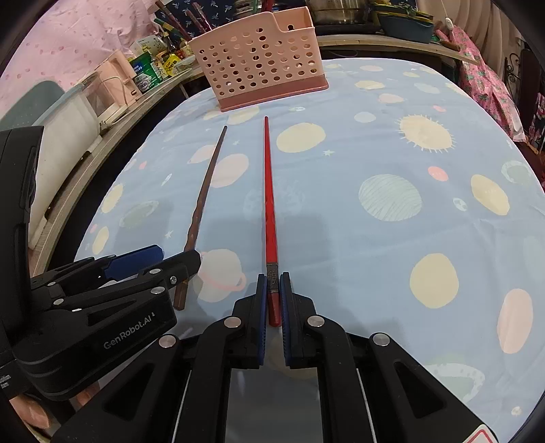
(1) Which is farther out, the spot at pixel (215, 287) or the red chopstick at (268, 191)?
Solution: The red chopstick at (268, 191)
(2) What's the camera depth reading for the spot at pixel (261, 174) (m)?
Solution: Approximately 0.190 metres
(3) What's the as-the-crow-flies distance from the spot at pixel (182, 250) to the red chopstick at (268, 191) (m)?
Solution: Approximately 0.089 metres
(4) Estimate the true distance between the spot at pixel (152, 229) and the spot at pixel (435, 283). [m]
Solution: Approximately 0.251 metres
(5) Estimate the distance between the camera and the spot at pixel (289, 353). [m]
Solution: Approximately 0.065 metres
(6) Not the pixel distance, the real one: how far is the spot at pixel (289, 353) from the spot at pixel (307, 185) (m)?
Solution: Approximately 0.130 metres
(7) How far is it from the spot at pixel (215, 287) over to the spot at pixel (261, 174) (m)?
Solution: Approximately 0.107 metres
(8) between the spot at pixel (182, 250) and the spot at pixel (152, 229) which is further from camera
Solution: The spot at pixel (152, 229)
